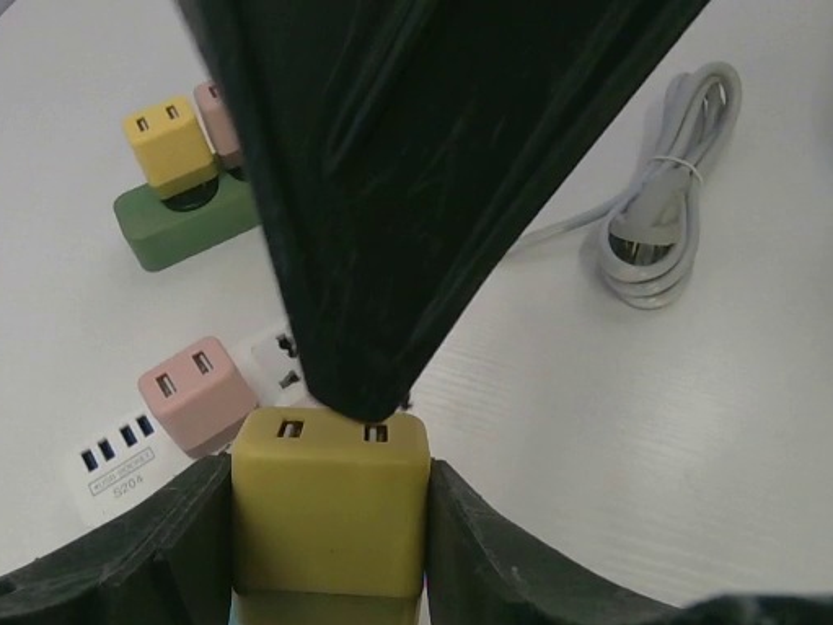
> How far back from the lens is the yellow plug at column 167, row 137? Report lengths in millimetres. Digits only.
348
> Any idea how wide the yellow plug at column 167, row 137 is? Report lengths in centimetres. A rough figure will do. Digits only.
4
